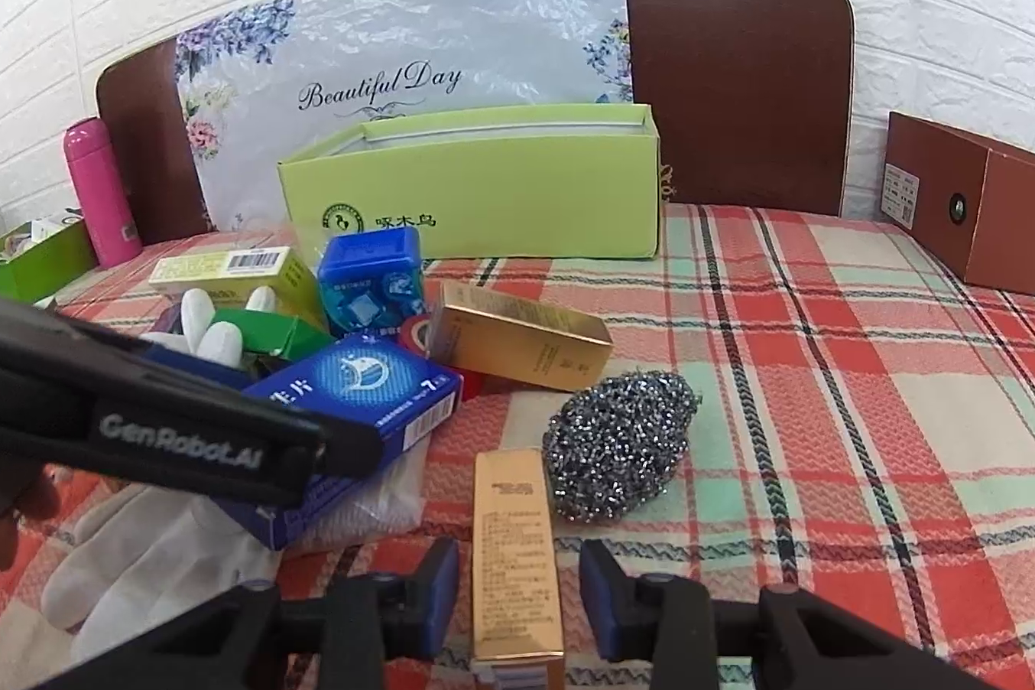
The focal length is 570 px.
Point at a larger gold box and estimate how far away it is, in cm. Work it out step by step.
Pixel: (523, 336)
Opposite edges: (427, 317), (608, 360)
Span in pixels = √((608 - 427)² + (360 - 317)²) = 186 px
Actual span ≈ 8.4 cm
Depth = focal length · actual span / span in pixels = 570 · 8.4 / 186 = 25.7 cm
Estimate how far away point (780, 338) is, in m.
0.292
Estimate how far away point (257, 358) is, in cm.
23.5
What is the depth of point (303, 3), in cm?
41.9
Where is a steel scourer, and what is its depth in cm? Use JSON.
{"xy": [618, 447], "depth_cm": 18.9}
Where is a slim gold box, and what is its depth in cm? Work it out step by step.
Pixel: (517, 569)
Opposite edges: (472, 578), (557, 578)
Span in pixels = 557 - 472 = 85 px
Actual span ≈ 2.3 cm
Depth = focal length · actual span / span in pixels = 570 · 2.3 / 85 = 15.4 cm
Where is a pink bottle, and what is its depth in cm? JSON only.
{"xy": [95, 194], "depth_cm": 50.5}
